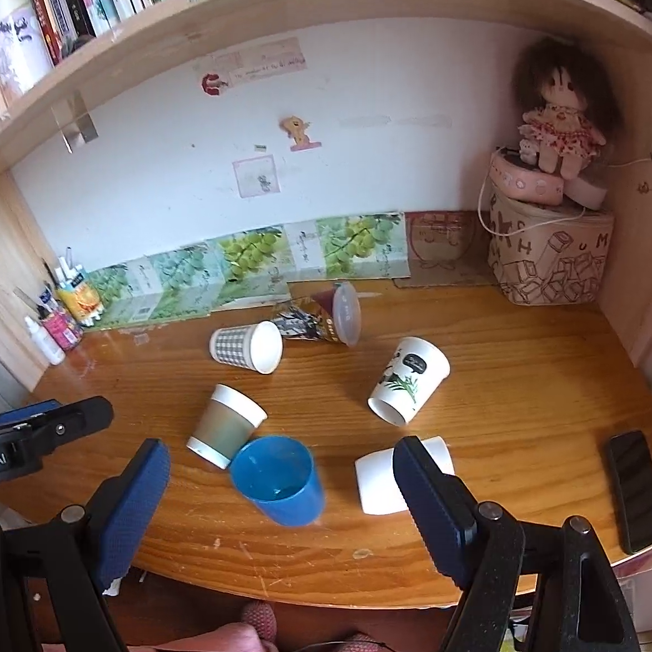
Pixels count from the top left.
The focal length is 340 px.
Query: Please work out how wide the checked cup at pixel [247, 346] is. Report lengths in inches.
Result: 2.4 inches
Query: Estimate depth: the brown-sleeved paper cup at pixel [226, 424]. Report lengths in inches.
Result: 14.7 inches
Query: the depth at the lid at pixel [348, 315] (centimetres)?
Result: 45.8 centimetres
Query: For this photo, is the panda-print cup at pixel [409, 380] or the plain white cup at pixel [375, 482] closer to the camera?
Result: the plain white cup
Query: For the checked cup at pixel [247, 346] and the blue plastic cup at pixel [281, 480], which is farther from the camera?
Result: the checked cup
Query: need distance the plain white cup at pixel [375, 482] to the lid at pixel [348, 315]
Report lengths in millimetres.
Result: 239 millimetres
